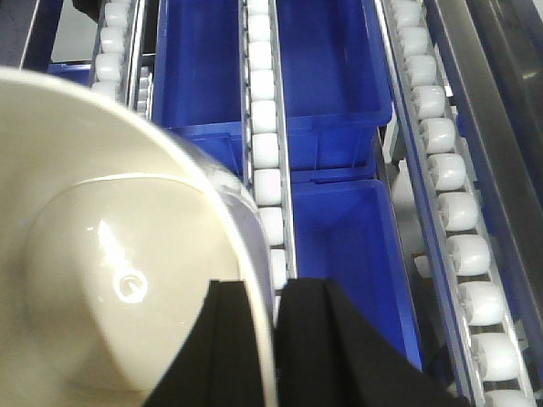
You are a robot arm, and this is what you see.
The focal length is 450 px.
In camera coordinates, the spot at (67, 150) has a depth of 16 centimetres.
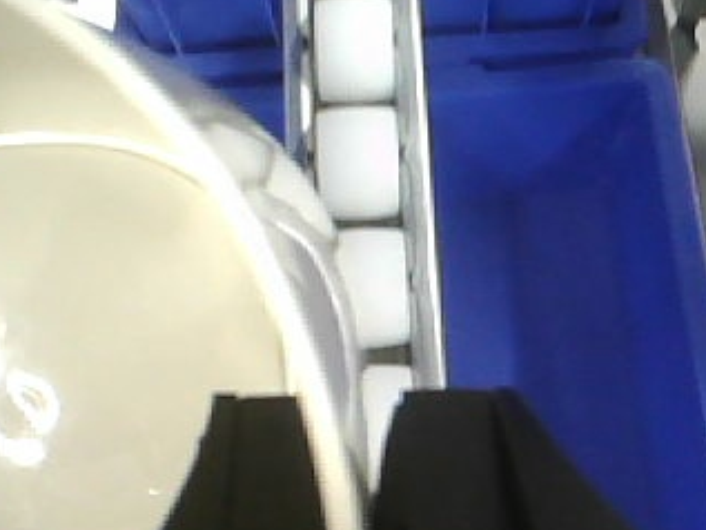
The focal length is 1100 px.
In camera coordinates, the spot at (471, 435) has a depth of 11 centimetres.
